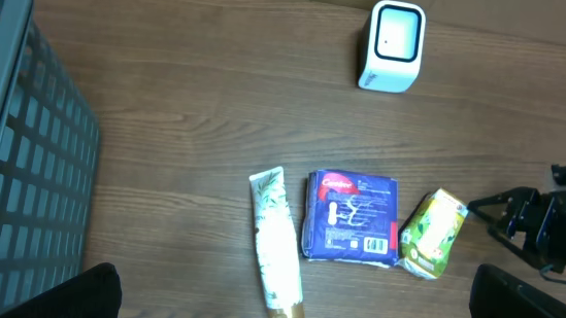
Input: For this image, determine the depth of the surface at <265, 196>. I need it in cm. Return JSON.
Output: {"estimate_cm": 45.7}
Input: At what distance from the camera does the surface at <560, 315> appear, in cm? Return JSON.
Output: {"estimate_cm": 6.2}
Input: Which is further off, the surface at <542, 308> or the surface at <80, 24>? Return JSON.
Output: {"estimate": "surface at <80, 24>"}
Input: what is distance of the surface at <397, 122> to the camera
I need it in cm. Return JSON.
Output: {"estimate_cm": 57.0}
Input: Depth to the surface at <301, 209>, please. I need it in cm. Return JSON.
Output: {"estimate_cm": 50.9}
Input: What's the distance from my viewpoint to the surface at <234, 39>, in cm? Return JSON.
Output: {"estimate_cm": 56.9}
